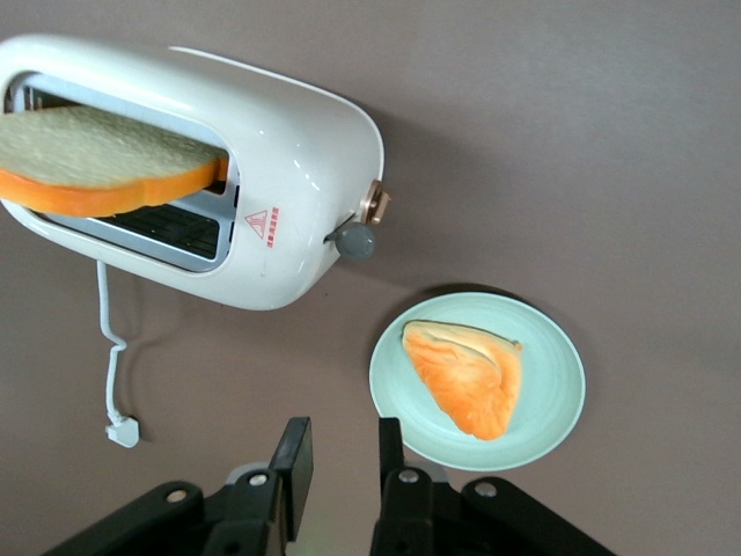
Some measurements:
<question>If the toaster were dragged vertically to the bottom of the photo, would the bottom-right quarter contain it?</question>
<answer>No</answer>
<question>If an object at the centre and the toaster were listed from left to right, would the toaster be listed before or after the centre object?</question>
<answer>Before</answer>
